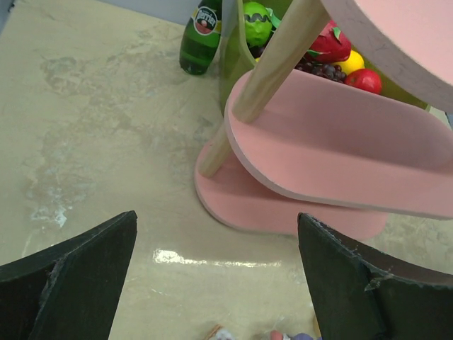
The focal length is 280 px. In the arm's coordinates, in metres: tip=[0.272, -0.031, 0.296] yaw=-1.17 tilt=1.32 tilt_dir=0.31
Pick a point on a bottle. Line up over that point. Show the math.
Bottle: pixel (200, 42)
Going straight down, the gripper lands at: (158, 274)
Offset right in the picture ~ 0.021 m
Offset up in the picture ~ 0.380 m
Picture right, in the arm's axes = (cos(yaw), sin(yaw)) = (cos(-1.17), sin(-1.17)) = (0.390, -0.921)
Picture up, in the arm's axes = (-sin(yaw), cos(yaw)) = (0.921, 0.390)
Move = offset right * picture right + offset up * picture up = 0.021 * (0.390, -0.921) + 0.380 * (0.921, 0.390) = (0.358, 0.129) m
Target = tip + move = (0.272, -0.031) + (0.358, 0.129) = (0.630, 0.098) m
Length of the move = sqrt(0.358**2 + 0.129**2) = 0.381 m
Lined up already (within 0.02 m)? 0.381 >= 0.02, so no
